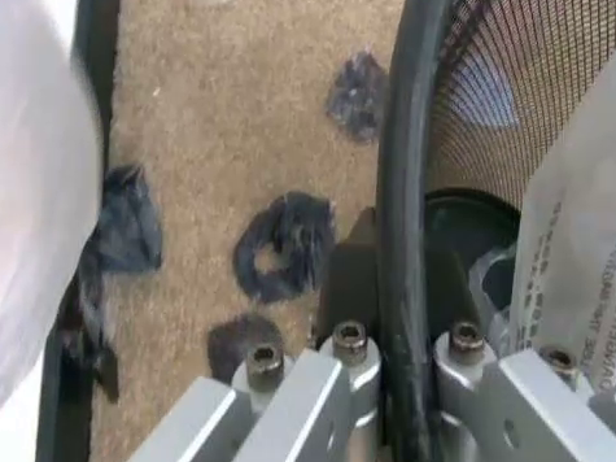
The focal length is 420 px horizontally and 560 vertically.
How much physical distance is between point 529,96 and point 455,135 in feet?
0.26

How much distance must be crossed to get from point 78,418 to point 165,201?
0.13 m

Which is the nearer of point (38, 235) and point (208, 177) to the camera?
point (38, 235)

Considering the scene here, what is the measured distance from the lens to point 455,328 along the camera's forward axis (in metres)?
0.09

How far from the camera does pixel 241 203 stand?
1.182ft

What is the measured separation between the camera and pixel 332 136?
37.1 cm

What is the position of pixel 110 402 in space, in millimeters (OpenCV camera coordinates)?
(-145, 96, 327)

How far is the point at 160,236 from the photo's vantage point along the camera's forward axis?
1.158ft

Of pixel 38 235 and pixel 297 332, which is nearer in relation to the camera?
pixel 38 235

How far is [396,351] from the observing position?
0.294 feet

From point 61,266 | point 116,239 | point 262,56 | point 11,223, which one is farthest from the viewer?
point 262,56

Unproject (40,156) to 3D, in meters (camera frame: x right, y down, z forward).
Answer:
(-0.073, -0.015, 0.123)

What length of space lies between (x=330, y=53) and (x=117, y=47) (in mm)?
186

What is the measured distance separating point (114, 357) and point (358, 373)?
0.29 meters

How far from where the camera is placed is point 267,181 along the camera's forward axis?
364 mm

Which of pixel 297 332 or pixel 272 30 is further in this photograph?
pixel 272 30

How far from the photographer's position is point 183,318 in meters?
0.34

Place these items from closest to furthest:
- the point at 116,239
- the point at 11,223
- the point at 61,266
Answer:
the point at 11,223 → the point at 61,266 → the point at 116,239

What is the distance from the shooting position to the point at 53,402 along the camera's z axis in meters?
0.29

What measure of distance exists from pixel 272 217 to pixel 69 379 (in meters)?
0.17

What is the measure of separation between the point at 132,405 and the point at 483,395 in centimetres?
30.7

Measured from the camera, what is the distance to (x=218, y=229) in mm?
356

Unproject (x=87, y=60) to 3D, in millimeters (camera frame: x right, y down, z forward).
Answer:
(-167, -98, 338)
